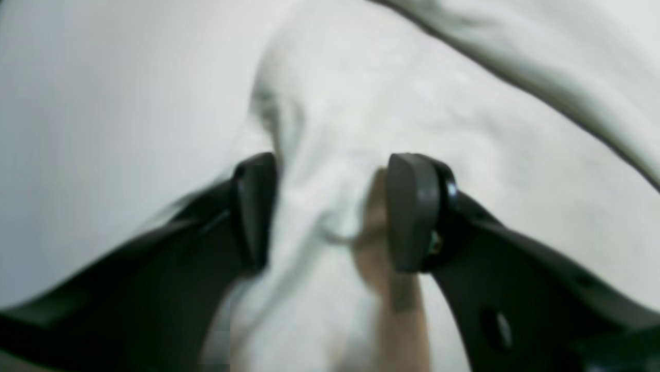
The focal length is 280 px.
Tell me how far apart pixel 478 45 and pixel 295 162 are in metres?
0.11

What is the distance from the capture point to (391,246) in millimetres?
108

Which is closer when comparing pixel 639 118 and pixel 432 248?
pixel 432 248

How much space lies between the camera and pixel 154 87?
0.14 m

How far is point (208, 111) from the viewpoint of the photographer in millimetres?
138

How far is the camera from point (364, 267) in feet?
0.38

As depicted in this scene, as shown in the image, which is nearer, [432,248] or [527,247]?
[527,247]

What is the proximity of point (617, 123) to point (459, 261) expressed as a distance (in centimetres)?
13.1

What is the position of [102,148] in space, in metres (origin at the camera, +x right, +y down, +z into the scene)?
(-0.106, -0.017, 0.133)

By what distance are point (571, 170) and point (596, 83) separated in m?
0.05

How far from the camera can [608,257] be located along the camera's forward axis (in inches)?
4.92

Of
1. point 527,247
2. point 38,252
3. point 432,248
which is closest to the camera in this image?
point 527,247

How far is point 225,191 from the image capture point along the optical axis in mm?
88

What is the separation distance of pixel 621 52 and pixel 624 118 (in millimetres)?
39

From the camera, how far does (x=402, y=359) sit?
113mm

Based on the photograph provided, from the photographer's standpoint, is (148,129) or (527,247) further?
(148,129)

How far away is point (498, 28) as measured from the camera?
140 millimetres

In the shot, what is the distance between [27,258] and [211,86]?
0.366ft

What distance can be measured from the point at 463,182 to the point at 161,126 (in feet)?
0.48

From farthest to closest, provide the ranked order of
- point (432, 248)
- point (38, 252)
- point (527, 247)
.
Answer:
point (38, 252) > point (432, 248) > point (527, 247)

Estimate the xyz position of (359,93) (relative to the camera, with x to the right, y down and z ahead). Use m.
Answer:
(0.015, -0.046, 0.139)

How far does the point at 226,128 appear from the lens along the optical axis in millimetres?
137

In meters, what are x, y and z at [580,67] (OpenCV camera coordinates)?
(0.128, -0.061, 0.140)
